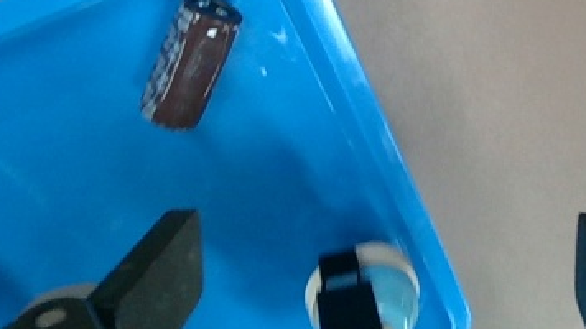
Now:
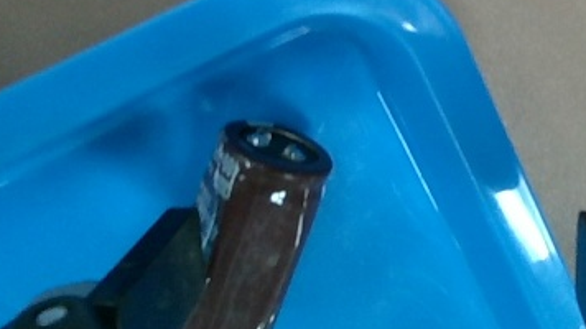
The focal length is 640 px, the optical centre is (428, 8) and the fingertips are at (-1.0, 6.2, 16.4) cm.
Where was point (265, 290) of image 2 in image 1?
[205, 81]
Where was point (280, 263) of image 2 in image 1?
[213, 67]
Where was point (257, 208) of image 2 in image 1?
[201, 37]
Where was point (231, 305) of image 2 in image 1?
[185, 86]
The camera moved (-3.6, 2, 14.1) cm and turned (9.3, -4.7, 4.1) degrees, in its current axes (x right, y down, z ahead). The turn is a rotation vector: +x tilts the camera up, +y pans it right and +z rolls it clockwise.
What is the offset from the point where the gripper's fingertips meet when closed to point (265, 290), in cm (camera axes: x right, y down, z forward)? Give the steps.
Match in image 1: (205, 81)
Lens distortion: small
Without the rotation = (205, 81) rotated by (-9.3, 4.7, -4.1) degrees = (265, 200)
Disparity in y = 200 − 290 = -90 px
Pixels from centre = 200 − 8 = 192 px
Depth = (focal length × move down − pixels from centre × move ahead) ÷ disparity = (640 × 2 − 192 × 14.1) ÷ (-90) = (1280 − 2707.2) ÷ (-90) = -1427.2 ÷ (-90) = 15.9 cm
Right of the camera = (x − centre x) × depth ÷ focal length = (265 − 428) × 15.9 ÷ 640 = -4.0 cm
Down from the camera = (y − centre y) × depth ÷ focal length = (290 − 8) × 15.9 ÷ 640 = 7.0 cm
From the fingertips = (right, down, depth) − fingertips = (-4.0, 7.0, 15.9) − (-1.0, 6.2, 16.4) = (-3.0, 0.8, -0.5) cm
Between the fingers? maybe
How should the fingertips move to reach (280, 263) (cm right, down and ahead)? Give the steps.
Match in image 1: (213, 67)
Lens distortion: small
Without the rotation = (213, 67) rotated by (-9.3, 4.7, -4.1) degrees = (273, 185)
Disparity in y = 185 − 263 = -78 px
Pixels from centre = 185 − 8 = 177 px
Depth = (focal length × move down − pixels from centre × move ahead) ÷ disparity = (640 × 2 − 177 × 14.1) ÷ (-78) = (1280 − 2495.7) ÷ (-78) = -1215.7 ÷ (-78) = 15.6 cm
Right of the camera = (x − centre x) × depth ÷ focal length = (280 − 428) × 15.6 ÷ 640 = -3.6 cm
Down from the camera = (y − centre y) × depth ÷ focal length = (263 − 8) × 15.6 ÷ 640 = 6.2 cm
From the fingertips = (right, down, depth) − fingertips = (-3.6, 6.2, 15.6) − (-1.0, 6.2, 16.4) = (-2.6, 0.0, -0.8) cm
Between the fingers? maybe
